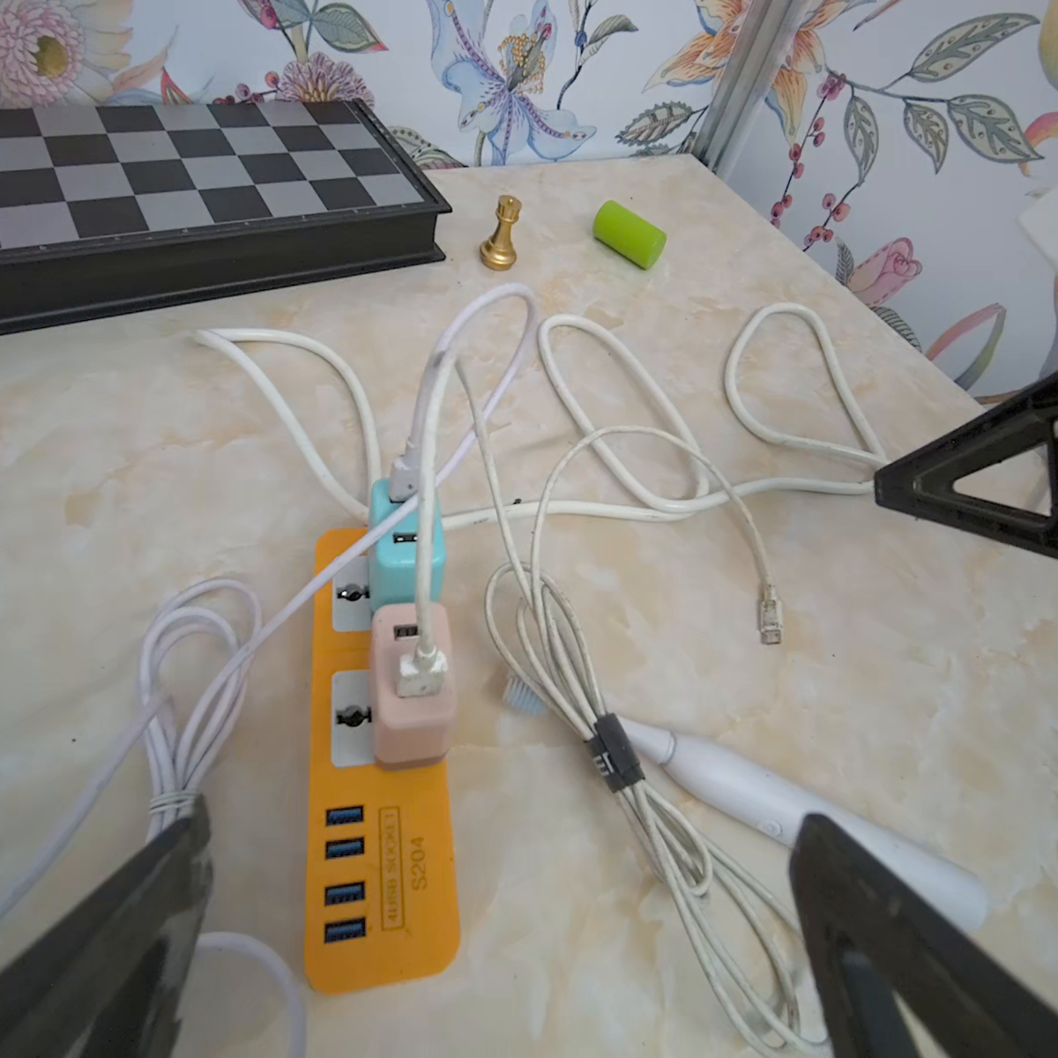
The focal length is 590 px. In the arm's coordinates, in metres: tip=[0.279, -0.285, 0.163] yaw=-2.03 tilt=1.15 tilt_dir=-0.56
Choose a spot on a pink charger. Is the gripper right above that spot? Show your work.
Pink charger: pixel (412, 706)
Spot straight below the gripper: (421, 932)
Gap right in the picture: about -0.012 m
Gap up in the picture: about 0.052 m
Picture right, in the arm's axes = (cos(yaw), sin(yaw)) = (cos(-2.03), sin(-2.03)) = (-0.443, -0.896)
Picture up, in the arm's axes = (-sin(yaw), cos(yaw)) = (0.896, -0.443)
Move = gap right * picture right + gap up * picture up = -0.012 * (-0.443, -0.896) + 0.052 * (0.896, -0.443) = (0.052, -0.012) m
Goal = tip + move = (0.279, -0.285) + (0.052, -0.012) = (0.331, -0.297) m
Distance to move = sqrt(0.052^2 + (-0.012)^2) = 0.053 m
Lined up (within 0.02 m)? 0.053 >= 0.02, so no
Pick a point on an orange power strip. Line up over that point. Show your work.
Orange power strip: pixel (381, 880)
Spot straight below the gripper: (421, 932)
Gap right in the picture: about -0.014 m
Gap up in the picture: about 0.013 m
Picture right, in the arm's axes = (cos(yaw), sin(yaw)) = (cos(-2.03), sin(-2.03)) = (-0.443, -0.896)
Picture up, in the arm's axes = (-sin(yaw), cos(yaw)) = (0.896, -0.443)
Move = gap right * picture right + gap up * picture up = -0.014 * (-0.443, -0.896) + 0.013 * (0.896, -0.443) = (0.018, 0.007) m
Goal = tip + move = (0.279, -0.285) + (0.018, 0.007) = (0.297, -0.278) m
Distance to move = sqrt(0.018^2 + 0.007^2) = 0.019 m
Lined up to begin with (within 0.02 m)? 0.019 < 0.02, so yes
